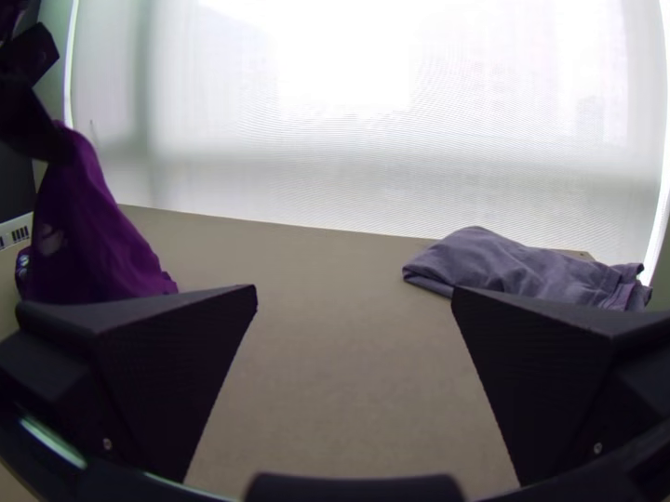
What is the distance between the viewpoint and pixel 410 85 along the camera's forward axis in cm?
51.3

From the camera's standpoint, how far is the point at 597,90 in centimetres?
39.4

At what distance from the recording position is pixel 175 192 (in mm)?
762

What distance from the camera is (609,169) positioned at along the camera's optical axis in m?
0.441

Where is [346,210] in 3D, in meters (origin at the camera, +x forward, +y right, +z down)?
(0.636, 0.023, -0.081)

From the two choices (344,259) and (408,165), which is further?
(408,165)

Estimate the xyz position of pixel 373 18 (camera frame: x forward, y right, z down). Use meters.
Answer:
(0.481, 0.067, -0.435)

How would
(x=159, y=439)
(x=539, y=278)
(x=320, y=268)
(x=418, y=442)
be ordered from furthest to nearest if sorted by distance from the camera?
1. (x=320, y=268)
2. (x=539, y=278)
3. (x=418, y=442)
4. (x=159, y=439)

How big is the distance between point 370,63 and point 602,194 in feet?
1.748

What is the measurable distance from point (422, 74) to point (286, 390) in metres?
0.539

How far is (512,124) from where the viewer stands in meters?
0.481

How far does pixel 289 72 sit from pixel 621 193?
734 mm

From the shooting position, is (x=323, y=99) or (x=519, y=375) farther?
(x=323, y=99)

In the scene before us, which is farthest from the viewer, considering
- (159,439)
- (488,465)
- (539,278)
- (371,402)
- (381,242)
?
(381,242)

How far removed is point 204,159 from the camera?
0.699m

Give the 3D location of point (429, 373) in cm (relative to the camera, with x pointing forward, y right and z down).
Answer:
(26.1, 8.1, 11.1)

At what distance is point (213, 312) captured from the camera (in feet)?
0.264

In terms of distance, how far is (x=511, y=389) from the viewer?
68 millimetres

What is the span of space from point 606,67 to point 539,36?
15.9 cm

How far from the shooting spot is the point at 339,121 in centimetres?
57.7

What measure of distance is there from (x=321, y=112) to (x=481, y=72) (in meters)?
0.317

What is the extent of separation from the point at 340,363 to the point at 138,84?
35.37 inches
